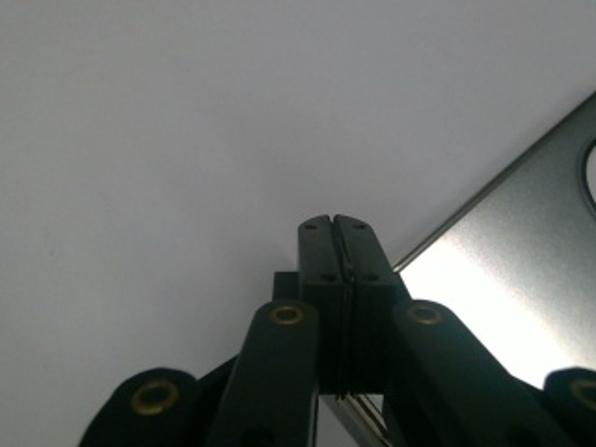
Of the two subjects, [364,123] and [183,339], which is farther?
[364,123]

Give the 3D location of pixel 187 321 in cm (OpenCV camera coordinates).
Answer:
(-3.1, 2.7, 11.2)

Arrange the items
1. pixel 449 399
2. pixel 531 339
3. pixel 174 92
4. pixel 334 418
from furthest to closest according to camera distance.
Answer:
pixel 174 92 > pixel 531 339 > pixel 334 418 > pixel 449 399

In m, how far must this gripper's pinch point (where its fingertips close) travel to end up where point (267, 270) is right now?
0.02

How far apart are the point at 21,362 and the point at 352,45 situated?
153 millimetres

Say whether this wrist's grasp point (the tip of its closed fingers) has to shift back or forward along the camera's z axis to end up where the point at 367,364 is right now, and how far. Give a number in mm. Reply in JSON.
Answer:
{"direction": "back", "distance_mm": 39}

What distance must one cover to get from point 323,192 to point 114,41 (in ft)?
0.32

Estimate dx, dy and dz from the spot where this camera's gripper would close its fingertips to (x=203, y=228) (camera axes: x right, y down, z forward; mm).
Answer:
(-37, -7, 12)

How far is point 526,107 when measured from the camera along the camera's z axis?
15.6 centimetres

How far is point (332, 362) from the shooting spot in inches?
2.85

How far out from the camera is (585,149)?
147mm

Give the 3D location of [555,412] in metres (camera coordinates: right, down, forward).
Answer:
(0.034, 0.025, 0.052)

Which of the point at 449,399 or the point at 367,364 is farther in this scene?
the point at 367,364

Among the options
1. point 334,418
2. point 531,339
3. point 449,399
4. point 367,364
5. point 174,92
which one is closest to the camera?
point 449,399

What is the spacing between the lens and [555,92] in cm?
16.1

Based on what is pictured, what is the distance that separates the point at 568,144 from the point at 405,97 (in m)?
0.06

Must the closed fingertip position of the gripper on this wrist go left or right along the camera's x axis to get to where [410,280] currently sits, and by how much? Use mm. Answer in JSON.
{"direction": "right", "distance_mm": 26}

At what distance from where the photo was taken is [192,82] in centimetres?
14.6

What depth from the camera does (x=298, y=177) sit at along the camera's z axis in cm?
13.4

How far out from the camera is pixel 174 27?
0.16m

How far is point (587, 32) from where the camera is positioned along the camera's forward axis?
177 millimetres

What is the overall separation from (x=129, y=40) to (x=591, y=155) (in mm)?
178

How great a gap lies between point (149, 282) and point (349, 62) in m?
0.11

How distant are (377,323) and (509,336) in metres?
0.07

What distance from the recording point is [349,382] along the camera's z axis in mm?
73

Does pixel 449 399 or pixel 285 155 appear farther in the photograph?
pixel 285 155

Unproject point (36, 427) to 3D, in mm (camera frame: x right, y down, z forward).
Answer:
(-65, 51, 99)
